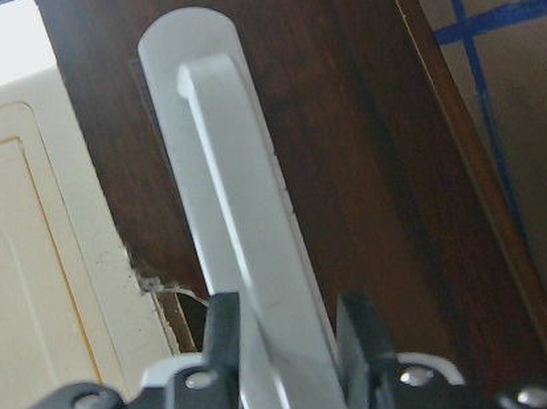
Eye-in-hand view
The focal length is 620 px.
From where the picture was taken, the surface at <400, 85> is about 36.2 cm away.
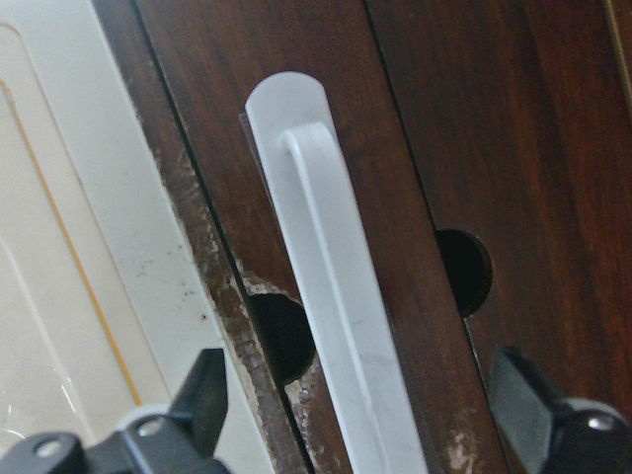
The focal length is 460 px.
From where the picture was taken, the surface at <297, 227> is about 16.3 cm away.
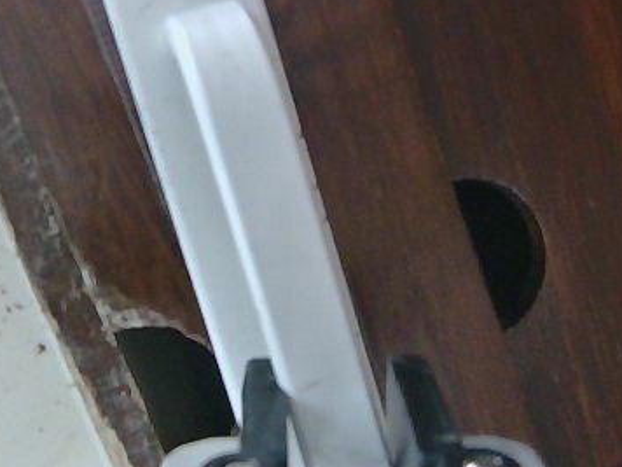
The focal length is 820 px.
From where the picture was taken, the surface at <582, 429> is about 20.6 cm away.
